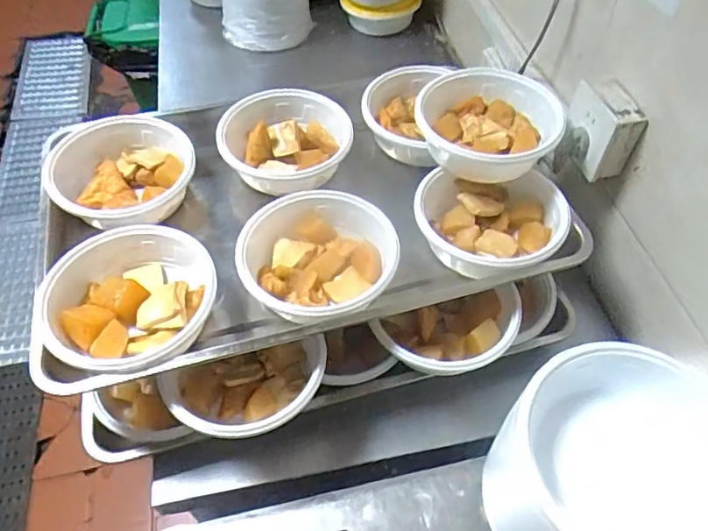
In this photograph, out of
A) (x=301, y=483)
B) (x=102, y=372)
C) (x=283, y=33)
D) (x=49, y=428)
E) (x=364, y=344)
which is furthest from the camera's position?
(x=49, y=428)

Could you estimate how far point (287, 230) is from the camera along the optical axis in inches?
25.68

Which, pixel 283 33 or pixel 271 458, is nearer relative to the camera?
pixel 271 458

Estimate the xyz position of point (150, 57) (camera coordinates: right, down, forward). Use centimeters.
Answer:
(-73.0, -74.6, 198.8)

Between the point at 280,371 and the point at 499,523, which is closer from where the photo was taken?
the point at 499,523

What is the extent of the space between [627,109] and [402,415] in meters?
0.429

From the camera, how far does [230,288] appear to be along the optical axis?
63.3cm

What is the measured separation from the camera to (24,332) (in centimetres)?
175.0

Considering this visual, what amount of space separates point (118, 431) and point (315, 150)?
42.3 centimetres

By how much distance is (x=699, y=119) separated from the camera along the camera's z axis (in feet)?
1.869

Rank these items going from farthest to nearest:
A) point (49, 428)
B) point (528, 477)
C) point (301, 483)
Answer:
1. point (49, 428)
2. point (301, 483)
3. point (528, 477)

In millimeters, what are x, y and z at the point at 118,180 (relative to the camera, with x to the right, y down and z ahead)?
(-300, -109, 708)

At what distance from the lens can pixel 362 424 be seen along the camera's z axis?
24.97 inches

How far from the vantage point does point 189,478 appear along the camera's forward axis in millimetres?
622

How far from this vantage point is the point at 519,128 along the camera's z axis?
2.233 ft

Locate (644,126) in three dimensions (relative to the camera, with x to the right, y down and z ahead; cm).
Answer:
(32.1, -15.3, 61.3)

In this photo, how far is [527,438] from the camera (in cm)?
44.9

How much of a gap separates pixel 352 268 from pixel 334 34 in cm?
80.2

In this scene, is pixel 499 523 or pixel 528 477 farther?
pixel 499 523

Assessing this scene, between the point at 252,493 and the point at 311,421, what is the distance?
100 millimetres

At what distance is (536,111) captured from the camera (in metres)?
0.700

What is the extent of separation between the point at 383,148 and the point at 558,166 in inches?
9.19

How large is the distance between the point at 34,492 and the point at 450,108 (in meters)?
1.453
